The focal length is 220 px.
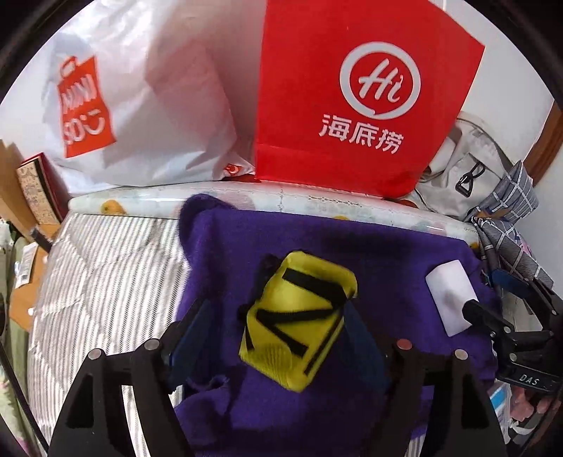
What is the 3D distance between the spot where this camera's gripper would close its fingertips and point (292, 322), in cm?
3.9

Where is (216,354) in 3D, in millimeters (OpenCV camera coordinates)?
(-48, 86, 148)

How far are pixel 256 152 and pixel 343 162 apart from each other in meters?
0.102

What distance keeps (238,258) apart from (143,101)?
15.8 centimetres

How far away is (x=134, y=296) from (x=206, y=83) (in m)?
0.214

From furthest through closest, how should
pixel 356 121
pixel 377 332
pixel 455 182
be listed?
pixel 455 182 > pixel 356 121 > pixel 377 332

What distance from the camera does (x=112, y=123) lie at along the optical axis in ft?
0.388

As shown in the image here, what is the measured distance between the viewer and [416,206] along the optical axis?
289 millimetres

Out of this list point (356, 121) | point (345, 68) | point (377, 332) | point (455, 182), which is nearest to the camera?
point (377, 332)

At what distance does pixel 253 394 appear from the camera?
139 mm

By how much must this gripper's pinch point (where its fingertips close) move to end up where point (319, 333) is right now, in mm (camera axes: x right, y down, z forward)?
(32, 32, 22)

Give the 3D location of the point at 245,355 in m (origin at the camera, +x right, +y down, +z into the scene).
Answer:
(-0.024, 0.082, 0.144)

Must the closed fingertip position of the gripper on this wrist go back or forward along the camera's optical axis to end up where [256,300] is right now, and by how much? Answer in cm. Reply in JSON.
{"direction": "forward", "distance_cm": 3.1}

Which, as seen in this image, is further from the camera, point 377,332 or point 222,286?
point 222,286

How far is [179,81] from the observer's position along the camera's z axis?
0.125 meters

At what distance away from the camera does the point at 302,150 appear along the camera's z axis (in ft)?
0.733

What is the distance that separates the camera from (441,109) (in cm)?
15.0

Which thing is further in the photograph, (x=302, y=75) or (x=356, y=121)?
(x=356, y=121)

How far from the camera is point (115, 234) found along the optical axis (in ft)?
0.648

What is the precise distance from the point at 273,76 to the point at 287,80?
0.044ft

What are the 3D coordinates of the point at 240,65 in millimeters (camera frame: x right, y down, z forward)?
(-42, -202, 178)

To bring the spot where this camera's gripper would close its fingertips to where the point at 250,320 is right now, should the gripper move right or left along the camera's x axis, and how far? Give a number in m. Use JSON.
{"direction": "left", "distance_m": 0.020}

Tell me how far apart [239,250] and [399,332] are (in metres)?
0.176

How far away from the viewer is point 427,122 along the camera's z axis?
0.553 feet

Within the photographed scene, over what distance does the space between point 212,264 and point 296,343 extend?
0.295 feet

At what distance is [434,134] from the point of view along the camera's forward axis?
18.0 centimetres
